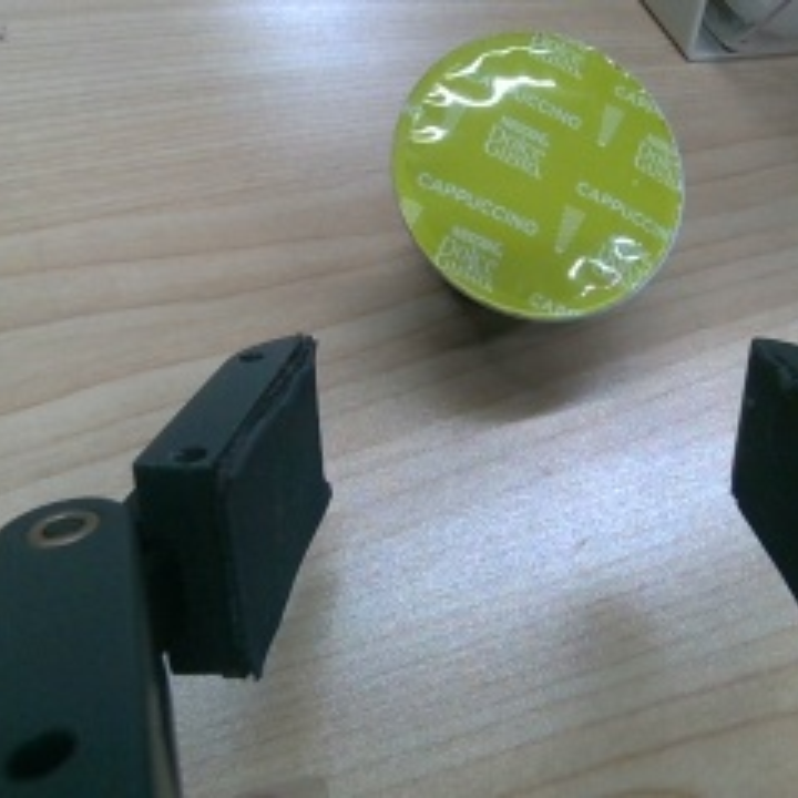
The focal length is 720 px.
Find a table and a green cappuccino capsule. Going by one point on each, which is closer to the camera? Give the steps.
Table: pixel (31, 201), depth ≈ 15.1 cm
Green cappuccino capsule: pixel (540, 171), depth ≈ 12.5 cm
Compare the depths: 12.5 < 15.1
Closer: green cappuccino capsule
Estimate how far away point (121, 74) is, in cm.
17.6
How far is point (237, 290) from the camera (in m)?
0.146
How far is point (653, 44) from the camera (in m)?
0.215
